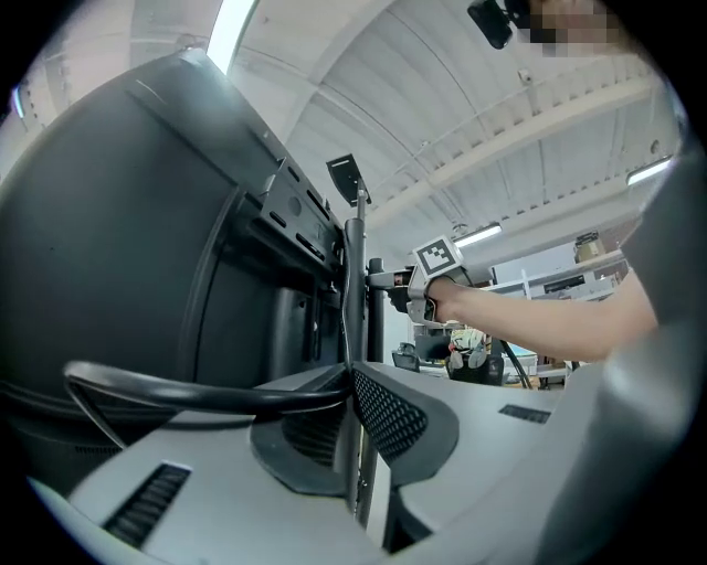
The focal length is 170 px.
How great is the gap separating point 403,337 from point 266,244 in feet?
9.929

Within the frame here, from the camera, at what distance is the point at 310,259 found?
0.265 meters

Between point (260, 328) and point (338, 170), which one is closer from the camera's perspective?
point (260, 328)

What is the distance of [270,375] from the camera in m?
0.235

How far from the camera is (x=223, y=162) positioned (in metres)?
0.193

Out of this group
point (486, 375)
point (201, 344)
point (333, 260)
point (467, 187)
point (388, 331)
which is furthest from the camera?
point (388, 331)

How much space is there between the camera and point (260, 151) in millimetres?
268

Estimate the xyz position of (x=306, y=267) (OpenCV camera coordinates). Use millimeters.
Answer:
(-72, -17, 272)

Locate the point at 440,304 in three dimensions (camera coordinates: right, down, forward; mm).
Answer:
(159, 46, 270)

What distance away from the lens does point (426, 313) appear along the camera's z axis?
287mm

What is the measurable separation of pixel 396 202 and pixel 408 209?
0.318m

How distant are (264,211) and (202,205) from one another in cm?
9.9

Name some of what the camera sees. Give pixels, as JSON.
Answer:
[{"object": "black cable", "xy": [166, 390]}]

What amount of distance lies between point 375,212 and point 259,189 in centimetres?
233.5

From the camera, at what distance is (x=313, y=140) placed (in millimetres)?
1393

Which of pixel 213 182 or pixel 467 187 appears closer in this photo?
pixel 213 182

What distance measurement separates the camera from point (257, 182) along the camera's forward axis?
262 millimetres

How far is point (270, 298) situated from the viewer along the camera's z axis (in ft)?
0.893
